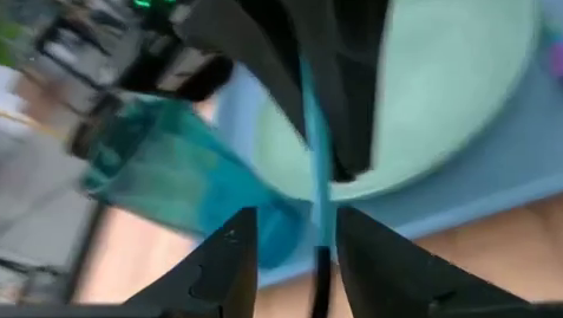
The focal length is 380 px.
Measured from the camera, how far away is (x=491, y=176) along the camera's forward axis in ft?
0.796

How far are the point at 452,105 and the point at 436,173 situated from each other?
0.053 m

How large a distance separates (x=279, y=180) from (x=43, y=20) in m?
5.110

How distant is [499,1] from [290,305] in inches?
10.65

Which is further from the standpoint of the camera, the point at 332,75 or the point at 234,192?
the point at 234,192

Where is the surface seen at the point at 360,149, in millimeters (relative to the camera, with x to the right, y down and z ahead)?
(25, -3, 122)

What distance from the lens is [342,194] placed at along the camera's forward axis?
0.904 ft

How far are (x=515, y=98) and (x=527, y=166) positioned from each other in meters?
0.053

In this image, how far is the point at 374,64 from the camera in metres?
0.128

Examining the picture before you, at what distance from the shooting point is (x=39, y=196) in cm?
417.0

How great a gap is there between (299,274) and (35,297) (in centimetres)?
301.5

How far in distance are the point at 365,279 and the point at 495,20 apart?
0.272 metres

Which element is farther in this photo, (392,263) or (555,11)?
(555,11)

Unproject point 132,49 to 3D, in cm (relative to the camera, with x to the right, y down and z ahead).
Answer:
(-6.6, -4.9, 16.6)

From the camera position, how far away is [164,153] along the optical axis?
0.749 ft

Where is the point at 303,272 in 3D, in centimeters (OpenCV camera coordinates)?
(1.5, 8.0, 27.2)

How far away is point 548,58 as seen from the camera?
0.261 metres

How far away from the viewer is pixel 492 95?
0.248 m

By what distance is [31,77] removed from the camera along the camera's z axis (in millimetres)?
4474

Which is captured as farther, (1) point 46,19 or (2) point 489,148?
(1) point 46,19

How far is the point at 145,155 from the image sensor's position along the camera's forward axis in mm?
221

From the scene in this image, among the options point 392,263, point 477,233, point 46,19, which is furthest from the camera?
point 46,19

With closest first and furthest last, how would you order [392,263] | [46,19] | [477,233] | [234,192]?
[392,263] → [477,233] → [234,192] → [46,19]
